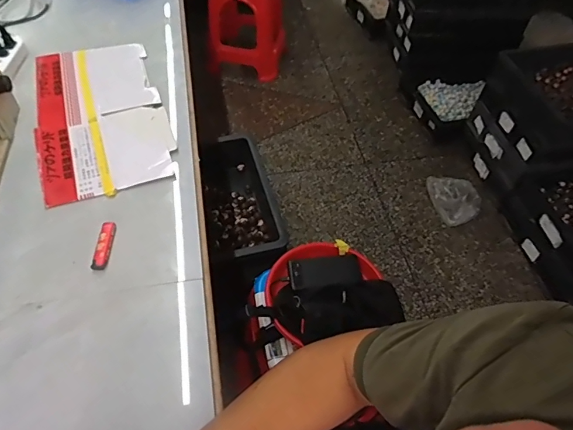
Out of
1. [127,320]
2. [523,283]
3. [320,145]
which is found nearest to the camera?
[127,320]

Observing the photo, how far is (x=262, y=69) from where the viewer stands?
6.620ft

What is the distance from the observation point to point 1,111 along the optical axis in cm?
72.7

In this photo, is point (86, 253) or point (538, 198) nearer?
point (86, 253)

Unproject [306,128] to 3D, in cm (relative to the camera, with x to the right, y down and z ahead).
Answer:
(8.6, -37.9, 187.0)

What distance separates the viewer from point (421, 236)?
1.544m

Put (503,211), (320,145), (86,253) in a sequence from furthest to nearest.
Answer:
(320,145), (503,211), (86,253)

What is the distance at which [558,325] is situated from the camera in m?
0.290

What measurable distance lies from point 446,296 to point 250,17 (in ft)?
5.082

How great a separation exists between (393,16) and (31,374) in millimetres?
2135

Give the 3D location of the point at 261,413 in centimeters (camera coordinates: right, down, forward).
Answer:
(-2.7, 21.3, 45.9)

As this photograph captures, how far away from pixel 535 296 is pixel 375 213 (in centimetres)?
59.0

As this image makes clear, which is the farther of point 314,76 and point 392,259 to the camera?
point 314,76

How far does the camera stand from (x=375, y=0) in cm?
226.0

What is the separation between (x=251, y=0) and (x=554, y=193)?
1389 millimetres

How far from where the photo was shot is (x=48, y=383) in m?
0.506

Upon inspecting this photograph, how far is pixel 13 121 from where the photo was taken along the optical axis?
29.97 inches

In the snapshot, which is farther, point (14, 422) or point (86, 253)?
point (86, 253)

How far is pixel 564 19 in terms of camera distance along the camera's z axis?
2.082m

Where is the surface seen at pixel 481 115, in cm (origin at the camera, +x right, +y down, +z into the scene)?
(74.6, -38.2, 163.8)

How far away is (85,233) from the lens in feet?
2.096

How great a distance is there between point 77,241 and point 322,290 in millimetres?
459

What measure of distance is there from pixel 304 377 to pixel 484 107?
4.792 feet
